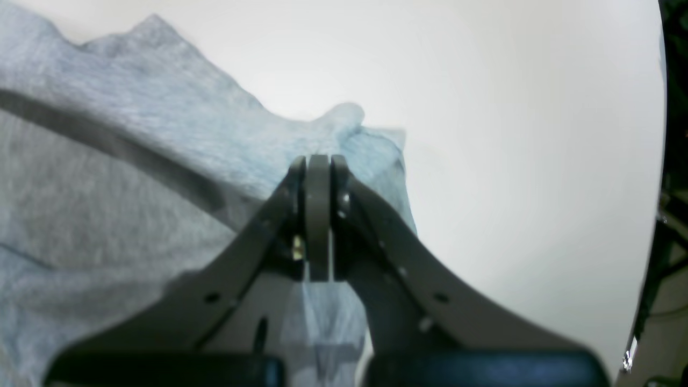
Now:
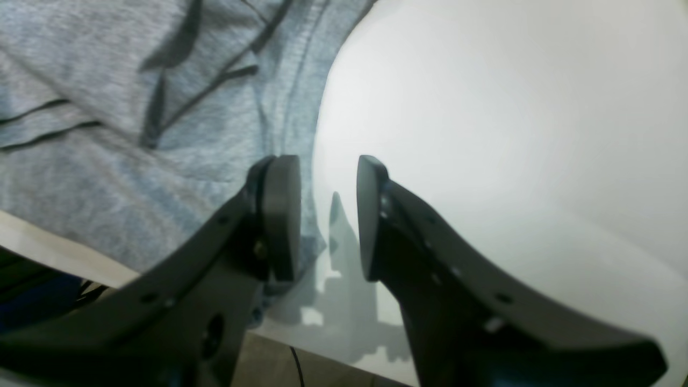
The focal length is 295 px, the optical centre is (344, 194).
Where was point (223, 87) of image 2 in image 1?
hidden
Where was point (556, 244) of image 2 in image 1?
out of view
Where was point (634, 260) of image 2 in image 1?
out of view
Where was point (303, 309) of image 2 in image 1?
out of view
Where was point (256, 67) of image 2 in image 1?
hidden
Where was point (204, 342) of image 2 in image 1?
on the gripper
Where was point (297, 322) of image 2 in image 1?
out of view
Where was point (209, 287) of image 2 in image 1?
on the gripper
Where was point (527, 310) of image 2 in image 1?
on the gripper
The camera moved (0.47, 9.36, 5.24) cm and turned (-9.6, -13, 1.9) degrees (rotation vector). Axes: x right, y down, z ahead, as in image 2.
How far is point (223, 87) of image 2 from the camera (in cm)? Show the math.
Same point in image 1: hidden, so can't triangulate
Estimated depth ≈ 16.0 cm
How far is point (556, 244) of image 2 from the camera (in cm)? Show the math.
Same point in image 1: out of view, so can't triangulate
Estimated depth ≈ 19.7 cm
